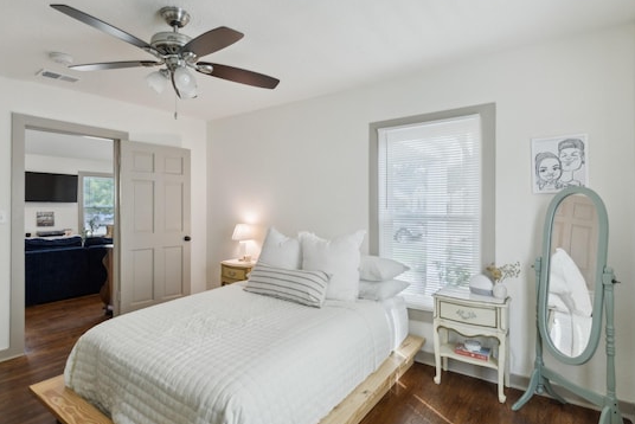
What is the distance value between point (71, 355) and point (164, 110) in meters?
3.10

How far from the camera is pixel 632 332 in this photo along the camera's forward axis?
232 cm

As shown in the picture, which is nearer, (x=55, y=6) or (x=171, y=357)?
(x=55, y=6)

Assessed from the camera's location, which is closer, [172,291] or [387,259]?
[387,259]

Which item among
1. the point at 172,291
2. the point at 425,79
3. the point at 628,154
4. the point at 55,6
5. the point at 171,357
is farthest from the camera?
the point at 172,291

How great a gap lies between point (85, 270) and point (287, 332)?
185 inches

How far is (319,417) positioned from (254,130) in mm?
3296

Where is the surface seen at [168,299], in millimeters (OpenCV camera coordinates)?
(-1871, 1088, 4358)

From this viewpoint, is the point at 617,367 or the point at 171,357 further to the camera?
the point at 617,367

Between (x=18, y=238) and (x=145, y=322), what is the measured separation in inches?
80.3

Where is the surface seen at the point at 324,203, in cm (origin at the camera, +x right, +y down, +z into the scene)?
(6, -10, 367)

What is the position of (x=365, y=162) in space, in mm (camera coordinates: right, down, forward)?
(462, -481, 3386)

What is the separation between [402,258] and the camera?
3247 mm

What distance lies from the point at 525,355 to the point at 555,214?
1.08 metres

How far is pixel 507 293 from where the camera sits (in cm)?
267

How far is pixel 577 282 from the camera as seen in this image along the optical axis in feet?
7.56

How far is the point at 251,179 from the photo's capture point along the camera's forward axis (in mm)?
4312

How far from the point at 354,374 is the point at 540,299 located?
4.50 feet

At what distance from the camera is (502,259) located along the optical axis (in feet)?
8.99

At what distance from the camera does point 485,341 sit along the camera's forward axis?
2808 millimetres

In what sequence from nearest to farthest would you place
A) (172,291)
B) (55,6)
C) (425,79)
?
(55,6) < (425,79) < (172,291)

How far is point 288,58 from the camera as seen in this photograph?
2.74 m

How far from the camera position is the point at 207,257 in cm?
485
